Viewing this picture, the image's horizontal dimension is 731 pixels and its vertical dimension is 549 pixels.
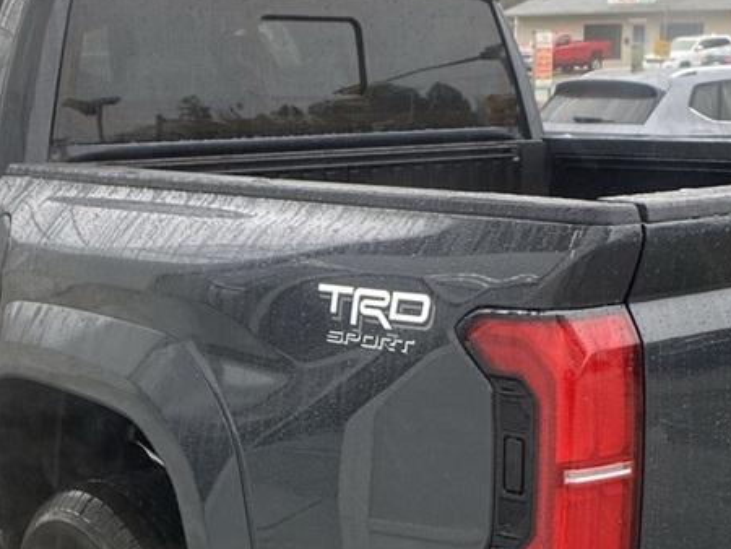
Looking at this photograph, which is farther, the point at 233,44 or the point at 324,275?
the point at 233,44

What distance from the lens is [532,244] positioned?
1911 millimetres

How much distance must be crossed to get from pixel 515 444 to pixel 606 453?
0.44 feet

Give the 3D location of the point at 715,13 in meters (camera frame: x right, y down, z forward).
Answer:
(14.75, -10.94, 55.71)

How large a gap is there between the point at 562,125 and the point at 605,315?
1029 cm

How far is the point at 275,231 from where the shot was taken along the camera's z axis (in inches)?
92.4

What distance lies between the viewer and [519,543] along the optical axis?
193 centimetres

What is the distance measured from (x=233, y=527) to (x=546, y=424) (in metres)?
0.71

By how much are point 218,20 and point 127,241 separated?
3.58ft

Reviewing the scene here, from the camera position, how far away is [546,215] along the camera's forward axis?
1.90 m

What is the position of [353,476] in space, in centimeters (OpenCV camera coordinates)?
(-2, 33, 212)

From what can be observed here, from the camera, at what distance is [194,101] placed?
11.6ft

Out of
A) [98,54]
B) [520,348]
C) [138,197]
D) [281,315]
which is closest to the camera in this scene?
[520,348]

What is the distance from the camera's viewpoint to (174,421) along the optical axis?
2463 mm

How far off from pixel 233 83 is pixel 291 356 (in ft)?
5.05

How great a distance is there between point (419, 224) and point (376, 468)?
39 centimetres

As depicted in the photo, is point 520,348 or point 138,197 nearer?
point 520,348

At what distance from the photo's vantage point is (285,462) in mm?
2229

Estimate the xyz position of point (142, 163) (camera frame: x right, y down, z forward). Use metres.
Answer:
(-0.57, -0.28, 3.41)

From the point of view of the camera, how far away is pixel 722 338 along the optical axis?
2.01m

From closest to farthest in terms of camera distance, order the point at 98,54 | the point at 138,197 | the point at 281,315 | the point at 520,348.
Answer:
the point at 520,348
the point at 281,315
the point at 138,197
the point at 98,54

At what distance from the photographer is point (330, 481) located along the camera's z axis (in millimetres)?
2157

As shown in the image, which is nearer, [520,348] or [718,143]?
[520,348]
